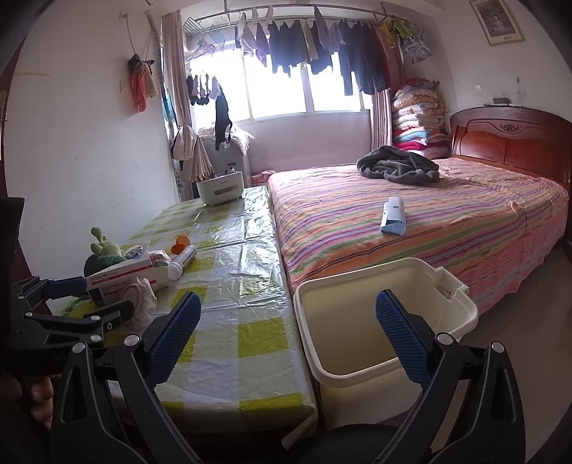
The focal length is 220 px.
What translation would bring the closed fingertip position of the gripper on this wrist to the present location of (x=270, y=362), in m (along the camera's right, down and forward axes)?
(-0.019, 0.096, 0.069)

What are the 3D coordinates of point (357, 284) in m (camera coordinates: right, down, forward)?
(0.105, 0.077, 0.316)

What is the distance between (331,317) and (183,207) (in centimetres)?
96.9

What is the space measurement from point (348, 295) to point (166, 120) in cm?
191.0

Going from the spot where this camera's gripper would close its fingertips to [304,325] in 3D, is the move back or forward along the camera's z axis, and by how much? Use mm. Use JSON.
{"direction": "forward", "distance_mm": 103}

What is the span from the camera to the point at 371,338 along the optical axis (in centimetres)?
32.6

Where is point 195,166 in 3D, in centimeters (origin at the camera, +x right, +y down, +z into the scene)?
(-83.6, -60.6, 180.0)

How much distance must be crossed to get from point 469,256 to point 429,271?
0.910 ft

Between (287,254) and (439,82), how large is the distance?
299.7 cm

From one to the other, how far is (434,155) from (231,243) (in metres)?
2.517

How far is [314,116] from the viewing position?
2.614 meters

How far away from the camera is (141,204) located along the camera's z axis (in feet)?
3.586

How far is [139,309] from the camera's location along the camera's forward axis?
25.7cm

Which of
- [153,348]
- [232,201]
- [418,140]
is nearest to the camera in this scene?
[153,348]

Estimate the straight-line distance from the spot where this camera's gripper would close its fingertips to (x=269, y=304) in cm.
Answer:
17.3

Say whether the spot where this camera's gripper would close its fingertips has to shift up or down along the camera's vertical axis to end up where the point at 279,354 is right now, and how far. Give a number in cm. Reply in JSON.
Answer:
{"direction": "down", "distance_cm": 9.1}

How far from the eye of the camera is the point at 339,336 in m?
0.323

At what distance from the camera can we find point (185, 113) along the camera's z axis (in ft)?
5.179

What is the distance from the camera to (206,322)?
0.264 m

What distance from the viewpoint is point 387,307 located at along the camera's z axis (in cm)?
9.6

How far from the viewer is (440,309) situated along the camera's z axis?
255 mm

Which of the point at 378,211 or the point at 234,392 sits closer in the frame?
the point at 234,392

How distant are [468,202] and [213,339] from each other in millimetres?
784

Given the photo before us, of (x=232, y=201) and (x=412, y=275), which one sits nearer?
(x=412, y=275)

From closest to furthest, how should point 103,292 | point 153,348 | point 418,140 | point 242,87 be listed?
1. point 153,348
2. point 103,292
3. point 418,140
4. point 242,87

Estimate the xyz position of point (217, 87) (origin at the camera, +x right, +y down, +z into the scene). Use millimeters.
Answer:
(-659, -1374, 1660)

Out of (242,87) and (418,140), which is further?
(242,87)
